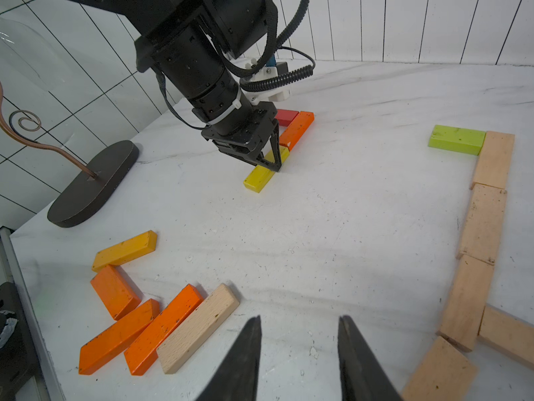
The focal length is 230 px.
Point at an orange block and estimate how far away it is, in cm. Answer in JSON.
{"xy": [140, 354], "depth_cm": 23.9}
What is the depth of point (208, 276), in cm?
28.9
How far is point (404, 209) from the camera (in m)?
0.275
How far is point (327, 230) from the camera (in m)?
0.285
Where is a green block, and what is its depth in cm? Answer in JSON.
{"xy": [449, 138], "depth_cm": 30.4}
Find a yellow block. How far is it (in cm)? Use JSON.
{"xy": [140, 245], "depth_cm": 33.0}
